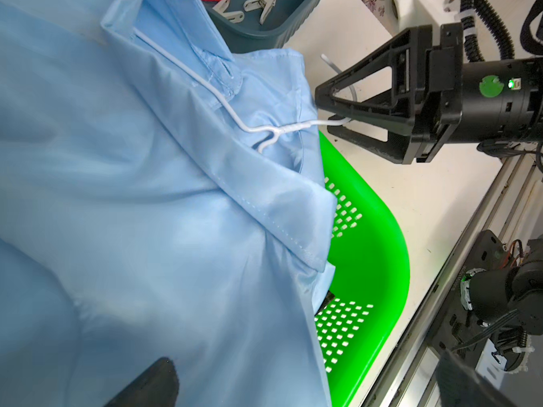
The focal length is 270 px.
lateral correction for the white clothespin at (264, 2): left 6 cm
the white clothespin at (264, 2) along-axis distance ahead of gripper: 40 cm
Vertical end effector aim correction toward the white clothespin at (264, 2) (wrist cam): up
